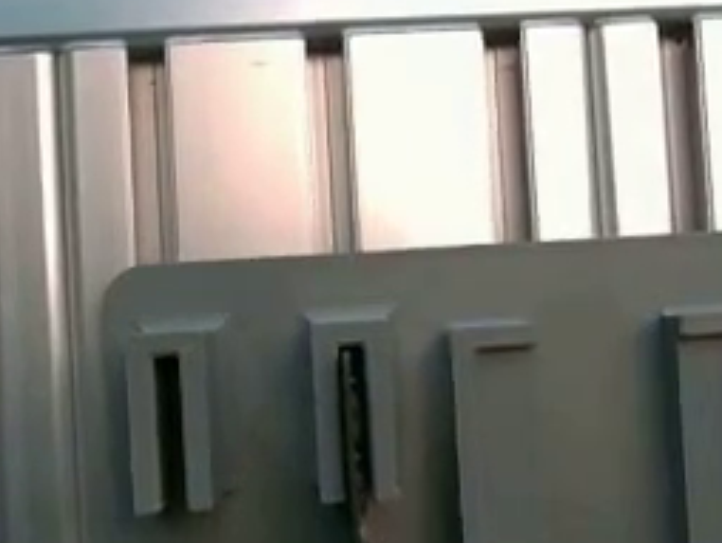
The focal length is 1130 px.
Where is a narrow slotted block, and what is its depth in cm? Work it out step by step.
Pixel: (490, 351)
Opposite edges: (459, 467), (538, 463)
Span in the image = sqrt((538 - 459)^2 + (467 - 463)^2) = 79 px
True span: about 1.7 cm
Depth = focal length * true span / span in the image = 1130 * 1.7 / 79 = 24.3 cm
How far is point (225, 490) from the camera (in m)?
0.24
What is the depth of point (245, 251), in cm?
24.9
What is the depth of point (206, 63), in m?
0.25
